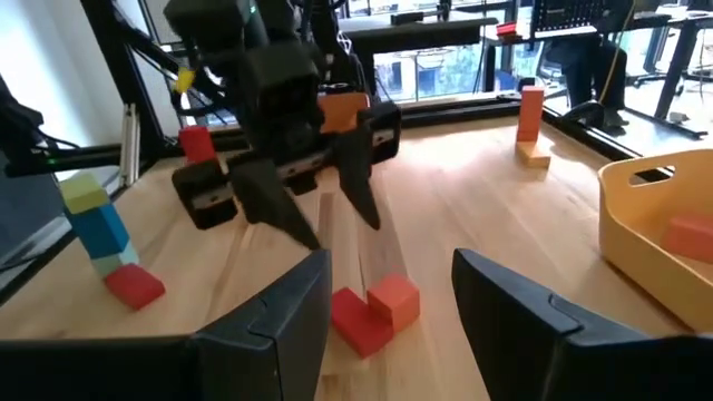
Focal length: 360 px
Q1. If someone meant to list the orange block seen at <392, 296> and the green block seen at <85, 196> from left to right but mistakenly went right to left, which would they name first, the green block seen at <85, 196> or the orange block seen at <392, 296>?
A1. the orange block

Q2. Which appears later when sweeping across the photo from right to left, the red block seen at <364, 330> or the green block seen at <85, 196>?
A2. the green block

